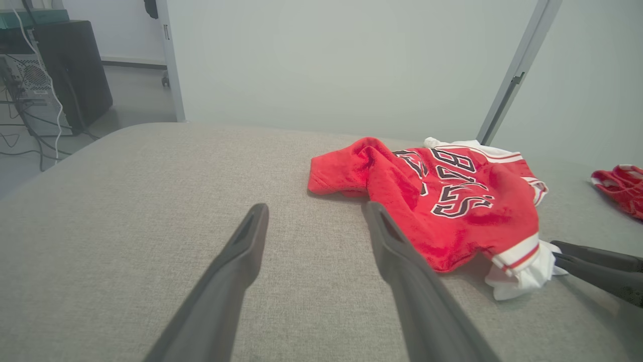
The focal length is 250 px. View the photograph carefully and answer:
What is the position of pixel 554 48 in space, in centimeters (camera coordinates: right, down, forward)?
(65.1, -35.5, 66.1)

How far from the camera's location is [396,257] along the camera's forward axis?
0.075m

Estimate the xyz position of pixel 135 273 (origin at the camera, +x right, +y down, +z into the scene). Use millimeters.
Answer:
(-149, 79, 196)

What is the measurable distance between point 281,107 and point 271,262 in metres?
0.580

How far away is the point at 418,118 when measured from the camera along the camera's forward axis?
0.761m

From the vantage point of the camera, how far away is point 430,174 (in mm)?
343

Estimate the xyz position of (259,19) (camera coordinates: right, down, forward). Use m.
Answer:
(-0.150, -0.380, 0.600)

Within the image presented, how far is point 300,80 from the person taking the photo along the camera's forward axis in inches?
26.79

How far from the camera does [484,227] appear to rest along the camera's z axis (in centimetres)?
23.0

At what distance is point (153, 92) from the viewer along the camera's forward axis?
1933 millimetres

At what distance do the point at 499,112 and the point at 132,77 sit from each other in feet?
8.808

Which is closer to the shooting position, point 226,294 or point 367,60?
point 226,294

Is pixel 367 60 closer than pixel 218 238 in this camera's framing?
No

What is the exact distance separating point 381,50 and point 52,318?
732 millimetres

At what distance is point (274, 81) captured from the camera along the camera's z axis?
68.2 cm

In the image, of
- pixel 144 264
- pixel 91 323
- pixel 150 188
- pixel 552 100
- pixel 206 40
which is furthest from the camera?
pixel 552 100

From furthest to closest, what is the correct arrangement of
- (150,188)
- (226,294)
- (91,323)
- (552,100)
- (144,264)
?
1. (552,100)
2. (150,188)
3. (144,264)
4. (91,323)
5. (226,294)

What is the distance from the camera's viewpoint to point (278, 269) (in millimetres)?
211

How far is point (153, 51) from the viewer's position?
226.2cm

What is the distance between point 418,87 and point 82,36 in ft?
4.672

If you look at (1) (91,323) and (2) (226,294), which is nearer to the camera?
(2) (226,294)

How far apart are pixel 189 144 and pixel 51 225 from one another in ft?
0.634

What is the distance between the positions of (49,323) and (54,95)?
1213mm
